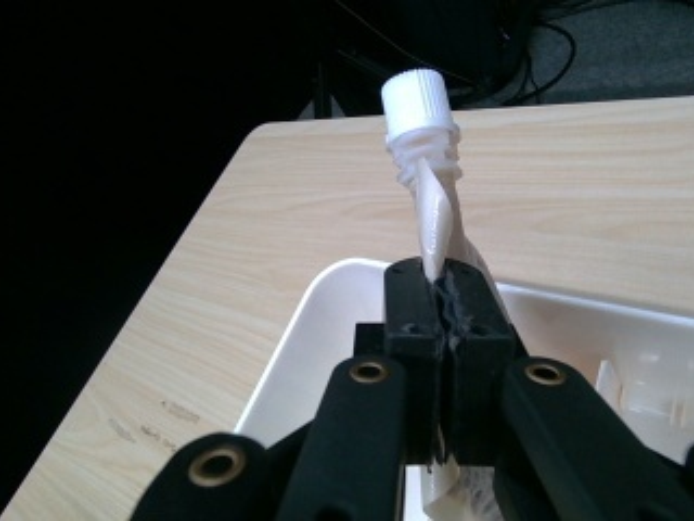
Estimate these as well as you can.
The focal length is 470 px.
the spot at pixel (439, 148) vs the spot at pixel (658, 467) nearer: the spot at pixel (658, 467)
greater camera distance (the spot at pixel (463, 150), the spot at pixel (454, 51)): the spot at pixel (454, 51)
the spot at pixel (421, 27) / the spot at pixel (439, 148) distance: 1.226 metres
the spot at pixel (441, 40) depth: 1.195 metres
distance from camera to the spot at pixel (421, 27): 1.174 metres
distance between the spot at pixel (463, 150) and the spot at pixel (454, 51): 0.979 metres
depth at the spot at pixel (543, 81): 1.234 metres
